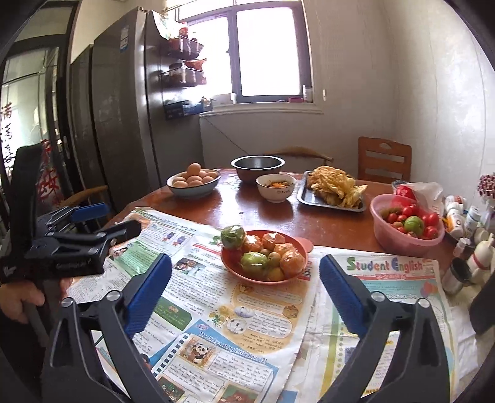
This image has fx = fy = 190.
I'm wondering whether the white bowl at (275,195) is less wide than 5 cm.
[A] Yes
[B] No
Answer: [B] No
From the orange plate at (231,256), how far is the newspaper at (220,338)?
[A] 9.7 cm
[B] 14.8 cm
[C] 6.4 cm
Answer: [B] 14.8 cm
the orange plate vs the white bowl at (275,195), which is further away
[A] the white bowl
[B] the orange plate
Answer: [A] the white bowl
